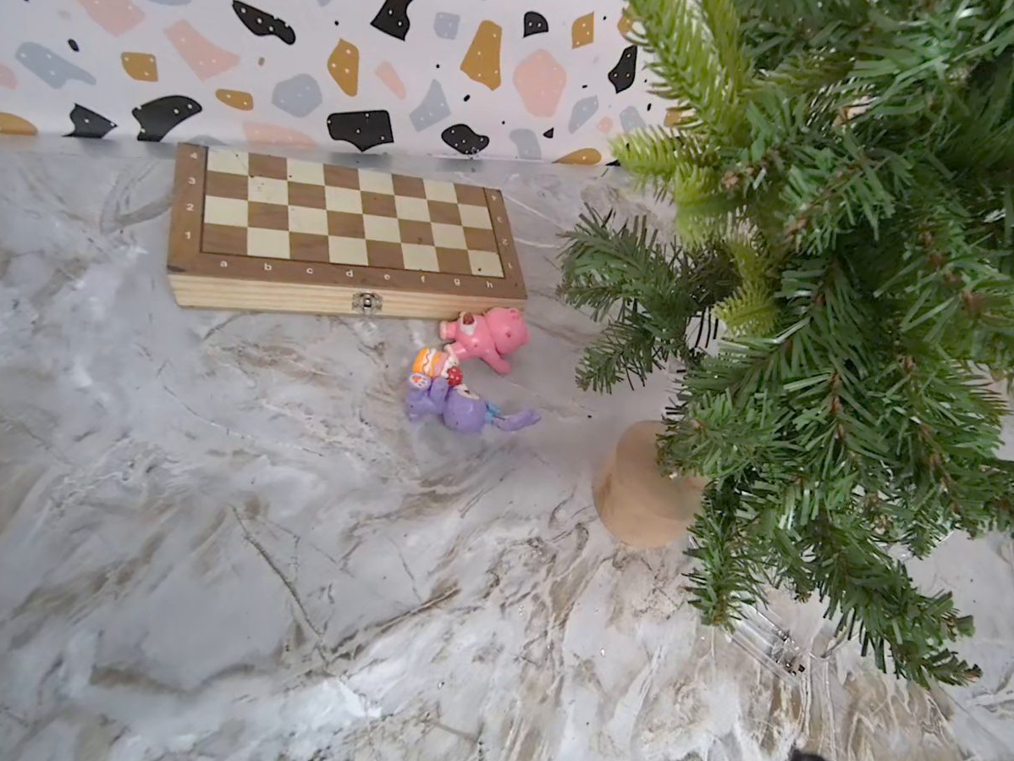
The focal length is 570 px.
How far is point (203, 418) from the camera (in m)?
0.35
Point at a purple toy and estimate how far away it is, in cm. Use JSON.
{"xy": [443, 399], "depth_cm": 38.4}
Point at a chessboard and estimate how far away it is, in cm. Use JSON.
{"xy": [290, 234], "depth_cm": 40.2}
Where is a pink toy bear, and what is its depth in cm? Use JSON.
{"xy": [493, 333], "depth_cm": 43.2}
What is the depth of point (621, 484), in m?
0.39
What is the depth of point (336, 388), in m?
0.39
